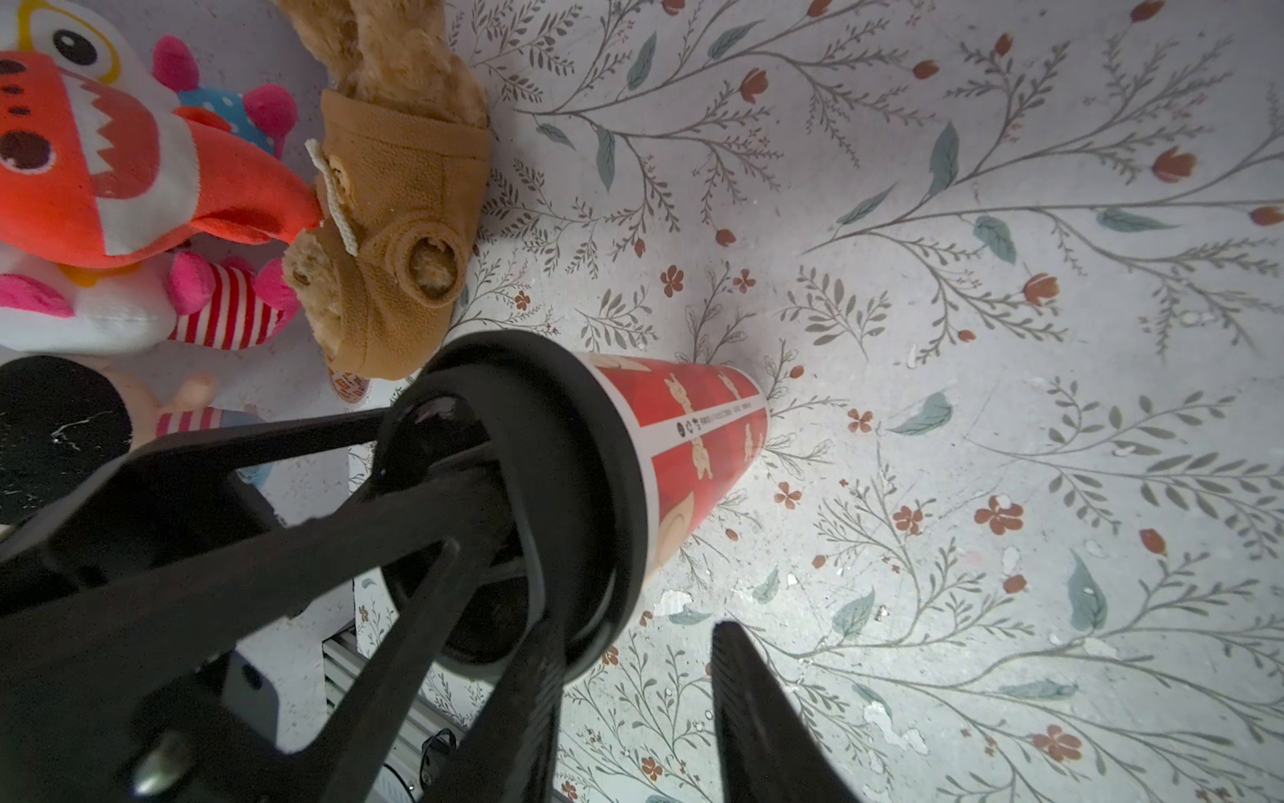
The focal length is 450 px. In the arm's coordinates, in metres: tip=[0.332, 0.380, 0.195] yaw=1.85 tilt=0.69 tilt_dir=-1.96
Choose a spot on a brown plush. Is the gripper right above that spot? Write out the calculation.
Brown plush: at (403, 110)
Where the gripper would land: (817, 476)
Gap right in the image ≈ -0.235 m
Gap up in the image ≈ 0.205 m
Image right, in the arm's axes = (cos(yaw), sin(yaw)) = (cos(1.85), sin(1.85)) = (-0.276, 0.961)
Image up, in the arm's axes = (-sin(yaw), cos(yaw)) = (-0.961, -0.276)
Move = gap right × image right + gap up × image up = -0.235 × (-0.276, 0.961) + 0.205 × (-0.961, -0.276) = (-0.132, -0.282) m
Goal = tip + move = (0.332, 0.380) + (-0.132, -0.282) = (0.200, 0.098) m
Length of the move = √((-0.132)² + (-0.282)²) = 0.311 m
Lined up (within 0.02 m)? 0.311 ≥ 0.02, so no
